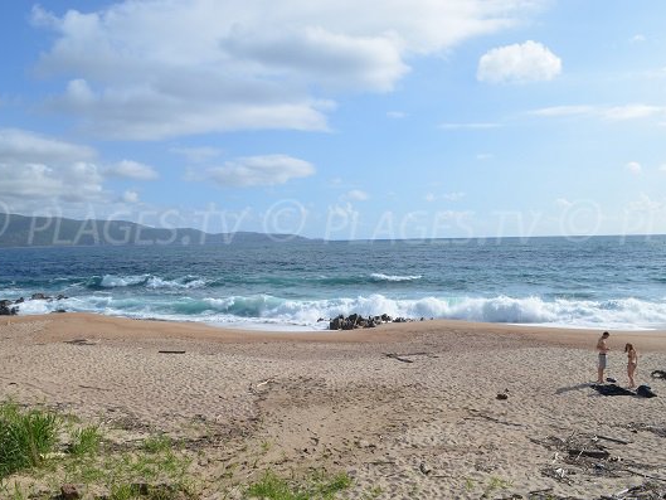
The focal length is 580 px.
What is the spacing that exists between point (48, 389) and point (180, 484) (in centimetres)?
518

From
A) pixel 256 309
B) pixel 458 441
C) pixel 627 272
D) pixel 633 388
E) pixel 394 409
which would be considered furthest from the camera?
pixel 627 272

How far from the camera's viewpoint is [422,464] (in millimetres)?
7219

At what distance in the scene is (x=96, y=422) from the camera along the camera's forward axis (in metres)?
8.26

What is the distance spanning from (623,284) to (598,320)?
587 inches

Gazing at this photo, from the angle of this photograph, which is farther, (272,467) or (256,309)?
(256,309)

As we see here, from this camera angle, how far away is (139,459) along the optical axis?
270 inches

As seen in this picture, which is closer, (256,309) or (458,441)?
(458,441)

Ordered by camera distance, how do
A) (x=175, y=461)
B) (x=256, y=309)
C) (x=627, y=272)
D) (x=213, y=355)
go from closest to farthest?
(x=175, y=461) < (x=213, y=355) < (x=256, y=309) < (x=627, y=272)

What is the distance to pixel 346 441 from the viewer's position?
829cm

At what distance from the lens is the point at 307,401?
10.5m

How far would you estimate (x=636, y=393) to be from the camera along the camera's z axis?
453 inches

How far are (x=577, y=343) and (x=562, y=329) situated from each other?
3469 mm

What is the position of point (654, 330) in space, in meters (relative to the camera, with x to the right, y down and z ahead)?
(12.08, 3.04, 22.16)

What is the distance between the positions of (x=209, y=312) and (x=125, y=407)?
1903cm

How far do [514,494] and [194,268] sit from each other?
50959 millimetres

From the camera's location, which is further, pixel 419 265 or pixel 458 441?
pixel 419 265

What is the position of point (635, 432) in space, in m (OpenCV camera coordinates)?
(4.66, 2.82, 9.07)

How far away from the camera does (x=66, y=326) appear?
19272 millimetres

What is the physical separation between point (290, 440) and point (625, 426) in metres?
5.40

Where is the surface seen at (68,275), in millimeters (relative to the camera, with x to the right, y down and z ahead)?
(-23348, 2231, 50902)

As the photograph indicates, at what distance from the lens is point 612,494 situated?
627 centimetres

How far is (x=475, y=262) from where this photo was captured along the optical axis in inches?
2172
